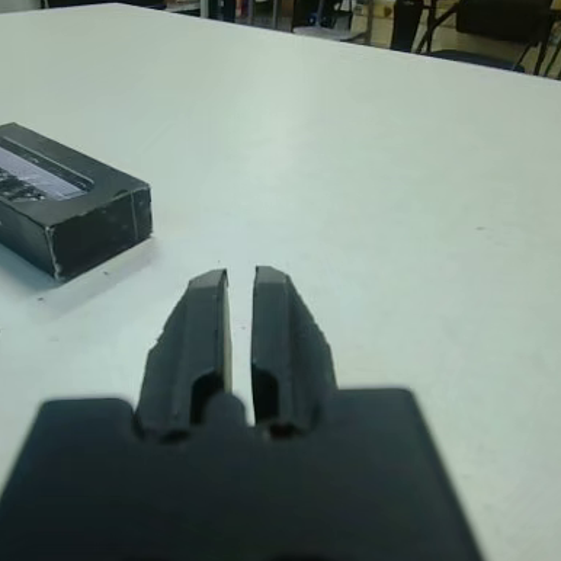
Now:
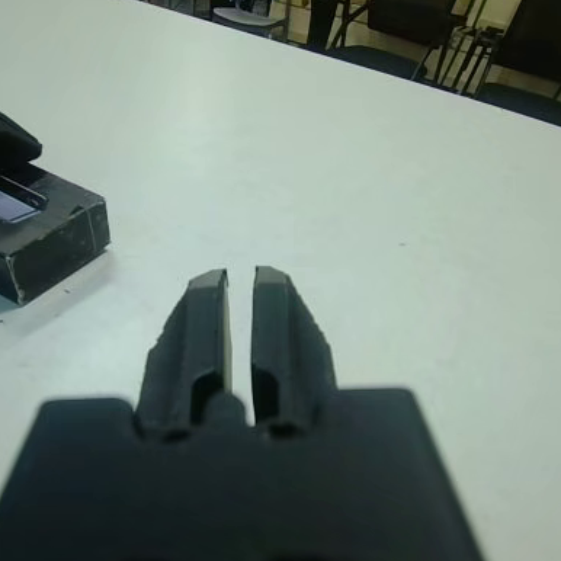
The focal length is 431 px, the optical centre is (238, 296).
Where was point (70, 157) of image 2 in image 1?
[135, 158]
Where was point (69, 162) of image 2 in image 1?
[131, 162]
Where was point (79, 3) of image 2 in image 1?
[157, 26]
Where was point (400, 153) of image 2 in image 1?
[483, 138]
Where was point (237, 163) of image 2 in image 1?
[296, 154]
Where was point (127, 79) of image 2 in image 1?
[193, 85]
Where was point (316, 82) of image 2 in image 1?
[389, 75]
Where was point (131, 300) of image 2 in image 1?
[169, 282]
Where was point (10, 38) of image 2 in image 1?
[91, 59]
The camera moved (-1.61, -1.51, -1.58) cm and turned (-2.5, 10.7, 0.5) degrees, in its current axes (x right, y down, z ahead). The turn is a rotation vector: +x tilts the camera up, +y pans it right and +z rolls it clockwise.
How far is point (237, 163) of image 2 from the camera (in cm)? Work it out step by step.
Same point in image 1: (296, 154)
Lens distortion: small
Without the rotation = (296, 154) rotated by (2.5, -10.7, -0.5) degrees = (214, 134)
Disparity in y = 134 - 163 = -29 px
Pixels from centre = 134 - 296 = -162 px
Depth = (focal length * move down - pixels from centre * move ahead) / disparity = (431 * (-1.51) - (-162) * (-1.58)) / (-29) = (-650.81 - 255.96) / (-29) = -906.77 / (-29) = 31.3 cm
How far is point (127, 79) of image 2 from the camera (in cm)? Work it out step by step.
Same point in image 1: (193, 85)
Lens distortion: small
Without the rotation = (193, 85) rotated by (2.5, -10.7, -0.5) degrees = (105, 53)
Disparity in y = 53 - 79 = -26 px
Pixels from centre = 53 - 296 = -243 px
Depth = (focal length * move down - pixels from centre * move ahead) / disparity = (431 * (-1.51) - (-243) * (-1.58)) / (-26) = (-650.81 - 383.94) / (-26) = -1034.75 / (-26) = 39.8 cm
